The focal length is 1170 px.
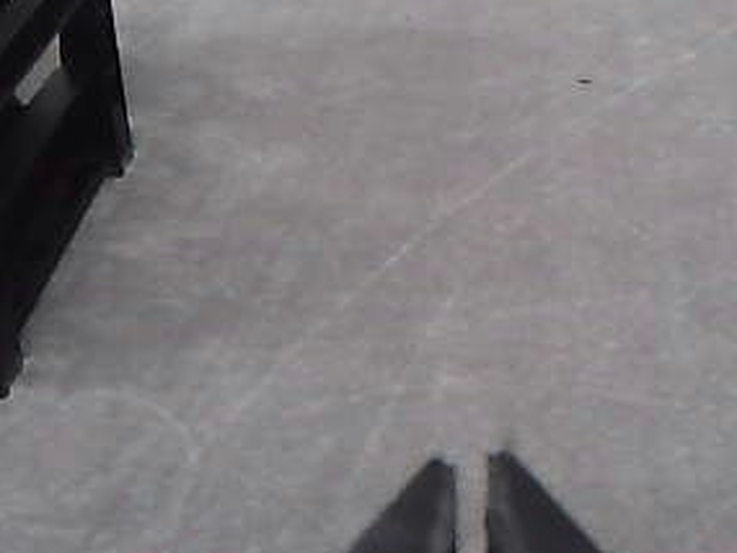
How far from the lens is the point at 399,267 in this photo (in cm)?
34.7

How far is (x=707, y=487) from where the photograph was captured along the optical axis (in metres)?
0.28

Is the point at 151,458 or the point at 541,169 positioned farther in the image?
the point at 541,169

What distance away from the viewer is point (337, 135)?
408 millimetres

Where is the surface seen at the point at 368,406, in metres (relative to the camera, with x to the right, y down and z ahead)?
(0.000, 0.033, 0.298)

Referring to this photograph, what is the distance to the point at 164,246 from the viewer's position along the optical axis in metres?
0.36

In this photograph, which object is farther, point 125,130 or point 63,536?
point 125,130

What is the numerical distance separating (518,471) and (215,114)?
1.034ft

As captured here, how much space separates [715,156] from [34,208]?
0.22m

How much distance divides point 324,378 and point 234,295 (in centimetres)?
4.4

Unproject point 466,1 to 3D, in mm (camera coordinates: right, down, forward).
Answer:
(43, -120, 502)

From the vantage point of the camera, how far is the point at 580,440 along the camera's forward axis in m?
0.29

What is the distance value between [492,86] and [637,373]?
0.546 ft

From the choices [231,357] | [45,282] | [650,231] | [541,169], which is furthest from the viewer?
[541,169]

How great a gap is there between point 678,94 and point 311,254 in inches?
6.69

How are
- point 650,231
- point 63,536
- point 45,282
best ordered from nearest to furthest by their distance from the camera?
point 63,536 < point 45,282 < point 650,231

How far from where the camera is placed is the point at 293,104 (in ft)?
1.40

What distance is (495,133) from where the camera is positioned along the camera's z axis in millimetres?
410

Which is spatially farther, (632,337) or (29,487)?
(632,337)

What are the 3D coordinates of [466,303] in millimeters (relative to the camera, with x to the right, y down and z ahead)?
(28, 8, 333)

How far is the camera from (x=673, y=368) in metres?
0.31

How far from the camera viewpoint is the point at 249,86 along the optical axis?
1.436 feet
